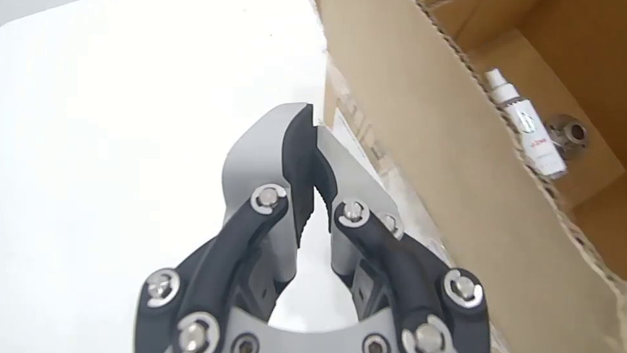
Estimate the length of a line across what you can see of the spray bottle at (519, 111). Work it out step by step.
True span ≈ 13.8 cm
Edge pixels: (496, 68), (554, 177)
Span in the image = √((554 - 496)² + (177 - 68)²) = 123 px
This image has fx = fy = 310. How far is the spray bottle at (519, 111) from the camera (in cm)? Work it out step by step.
Distance = focal length × true span / span in the image = 310 × 13.8 / 123 = 34.8 cm
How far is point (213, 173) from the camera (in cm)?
34.8
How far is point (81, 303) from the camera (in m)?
0.303
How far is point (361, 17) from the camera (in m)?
0.134
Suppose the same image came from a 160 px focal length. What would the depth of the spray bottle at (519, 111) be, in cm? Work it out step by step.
Distance = focal length × true span / span in the image = 160 × 13.8 / 123 = 18.0 cm
